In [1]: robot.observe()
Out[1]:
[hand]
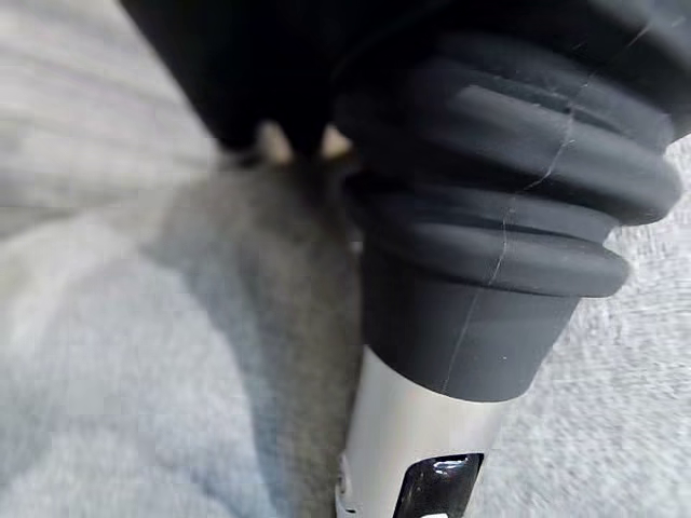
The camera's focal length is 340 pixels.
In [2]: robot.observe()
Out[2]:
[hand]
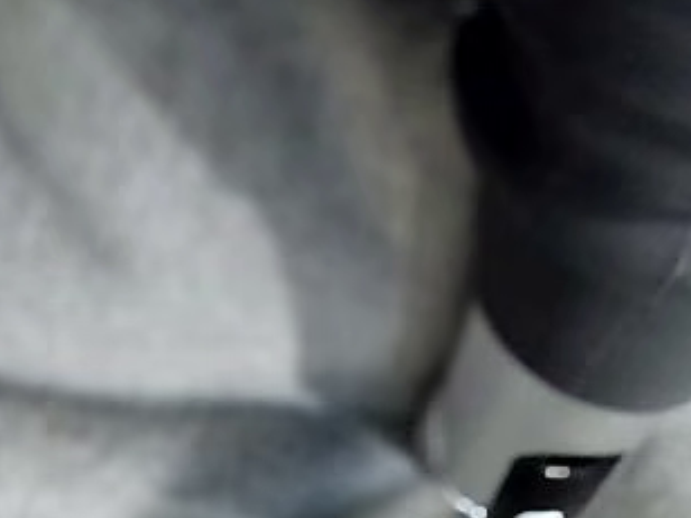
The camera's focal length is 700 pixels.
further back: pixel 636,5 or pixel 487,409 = pixel 487,409
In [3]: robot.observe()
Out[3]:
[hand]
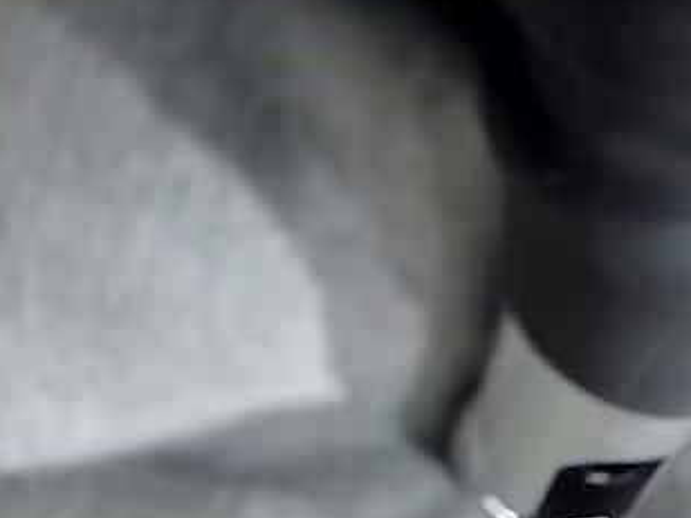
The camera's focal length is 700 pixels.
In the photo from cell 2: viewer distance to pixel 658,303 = 7.4 centimeters
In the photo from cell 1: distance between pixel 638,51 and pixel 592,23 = 1.1 centimeters
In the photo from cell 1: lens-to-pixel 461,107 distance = 7.0 centimeters
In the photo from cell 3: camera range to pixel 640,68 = 7.4 centimeters
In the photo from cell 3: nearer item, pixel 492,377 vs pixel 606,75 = pixel 606,75
